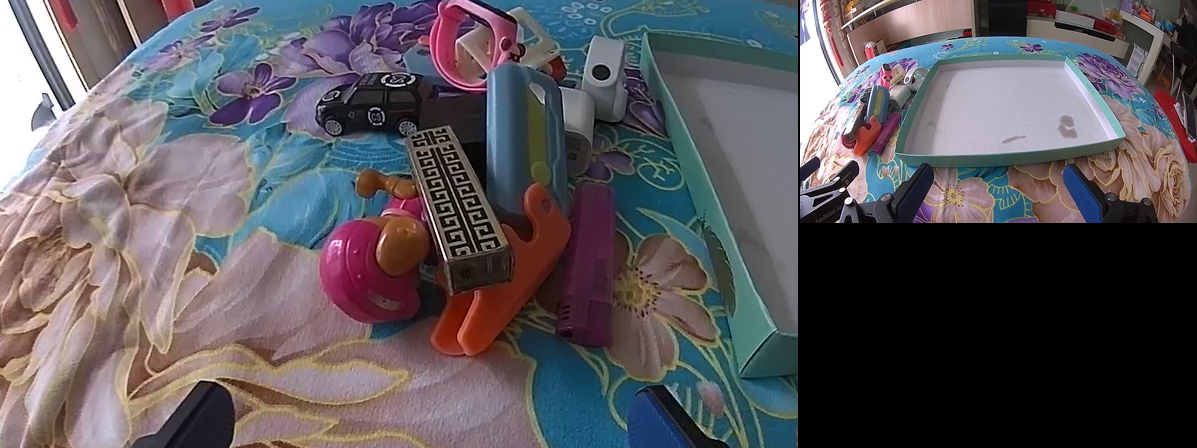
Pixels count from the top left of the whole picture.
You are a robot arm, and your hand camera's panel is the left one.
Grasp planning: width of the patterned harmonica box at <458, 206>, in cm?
2.1cm.
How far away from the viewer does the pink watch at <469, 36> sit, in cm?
24.5cm.
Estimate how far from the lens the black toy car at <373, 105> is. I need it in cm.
25.4cm.
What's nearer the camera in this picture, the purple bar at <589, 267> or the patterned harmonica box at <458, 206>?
The patterned harmonica box.
